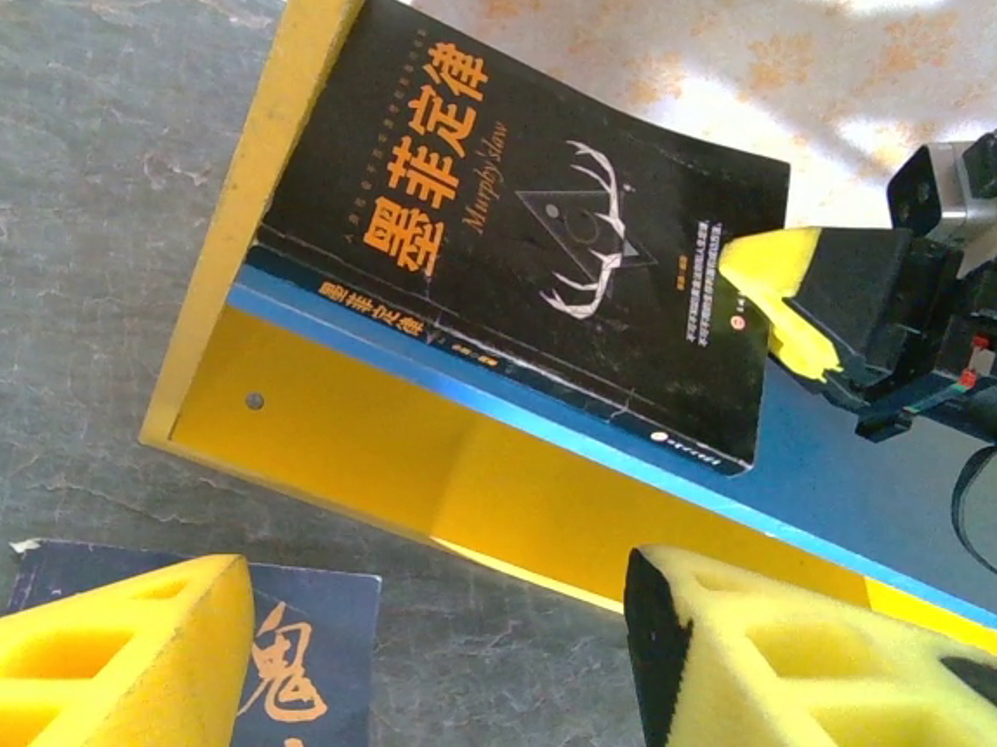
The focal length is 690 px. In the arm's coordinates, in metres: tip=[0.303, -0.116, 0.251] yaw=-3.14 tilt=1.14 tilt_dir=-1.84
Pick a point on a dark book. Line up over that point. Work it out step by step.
Dark book: at (528, 230)
Where the gripper would land: (144, 729)
Offset right in the image ≈ 0.077 m
Offset up in the image ≈ 0.160 m
Image right, in the arm's axes = (cos(yaw), sin(yaw)) = (cos(-3.14), sin(-3.14)) = (-1.000, -0.002)
Image up, in the arm's axes = (-sin(yaw), cos(yaw)) = (0.002, -1.000)
Move = offset right × image right + offset up × image up = 0.077 × (-1.000, -0.002) + 0.160 × (0.002, -1.000) = (-0.077, -0.160) m
New position = tip + move = (0.303, -0.116) + (-0.077, -0.160) = (0.226, -0.276) m
Distance to move = √((-0.077)² + (-0.160)²) = 0.178 m
Lined up before moving (within 0.02 m)? 0.178 ≥ 0.02, so no
